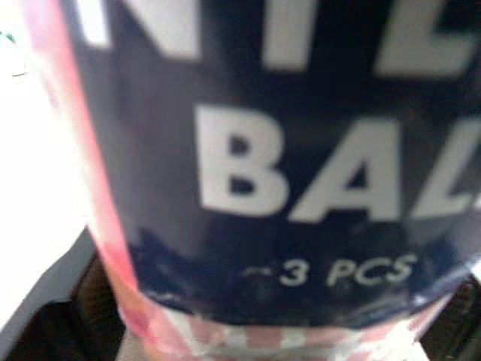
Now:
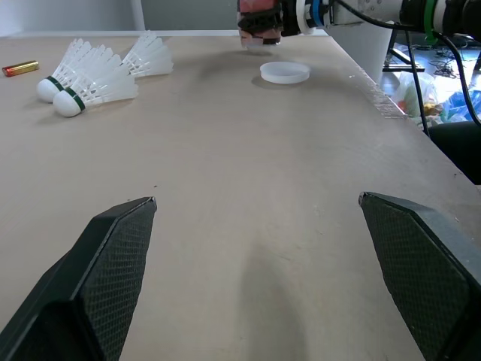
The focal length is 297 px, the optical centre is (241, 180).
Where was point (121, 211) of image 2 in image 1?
on the gripper
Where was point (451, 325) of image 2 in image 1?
on the gripper
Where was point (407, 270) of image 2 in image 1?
on the gripper
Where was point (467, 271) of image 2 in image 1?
on the gripper
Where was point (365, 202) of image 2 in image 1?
on the gripper
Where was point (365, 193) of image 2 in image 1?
on the gripper
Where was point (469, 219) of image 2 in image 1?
out of view
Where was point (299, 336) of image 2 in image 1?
out of view
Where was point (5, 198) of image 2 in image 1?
out of view
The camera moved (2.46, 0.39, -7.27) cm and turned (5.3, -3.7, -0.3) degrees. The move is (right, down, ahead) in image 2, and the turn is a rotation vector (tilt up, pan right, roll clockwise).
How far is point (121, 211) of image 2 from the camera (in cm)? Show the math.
In image 1: it moves with the camera, so can't triangulate
Estimated depth ~ 8.0 cm
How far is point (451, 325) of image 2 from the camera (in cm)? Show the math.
In image 1: it moves with the camera, so can't triangulate
Estimated depth ~ 5.9 cm
